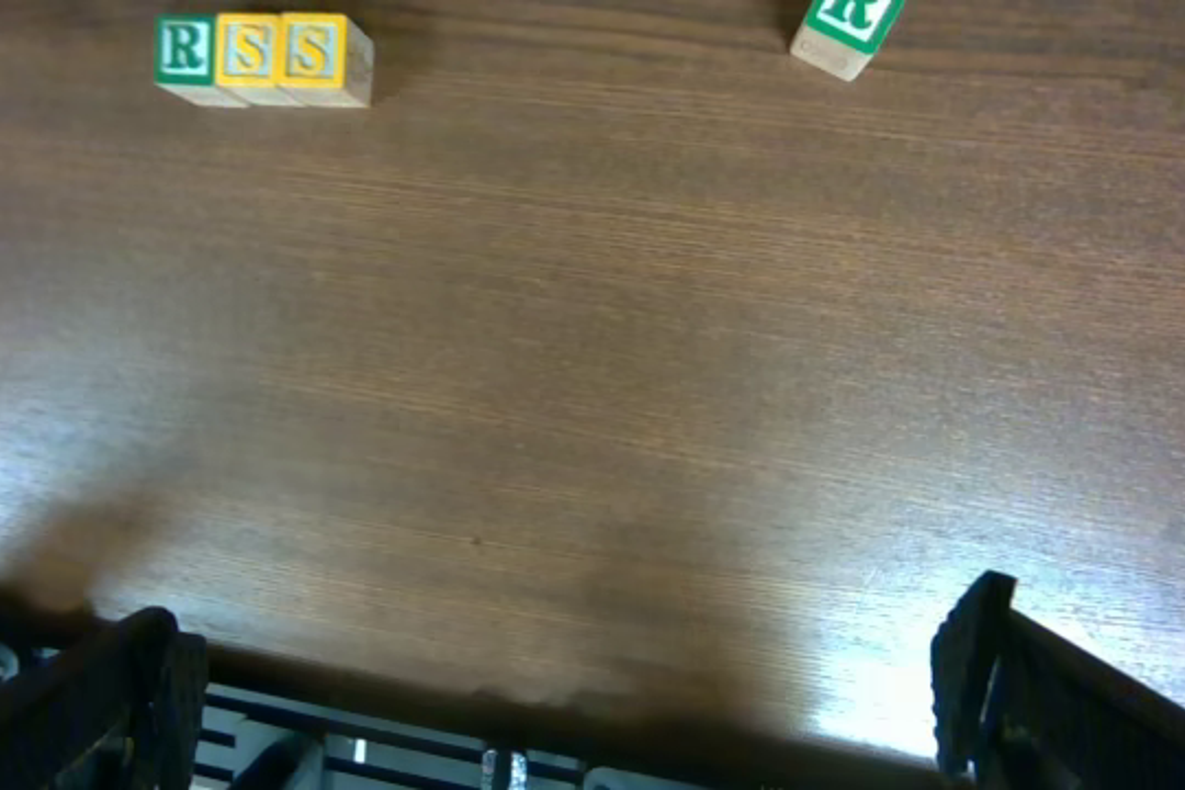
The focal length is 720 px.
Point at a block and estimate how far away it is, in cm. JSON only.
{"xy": [328, 51], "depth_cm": 30.8}
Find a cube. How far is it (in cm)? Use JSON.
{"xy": [244, 86], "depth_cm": 31.5}
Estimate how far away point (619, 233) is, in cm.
32.4
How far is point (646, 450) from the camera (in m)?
0.333
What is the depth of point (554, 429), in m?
0.339
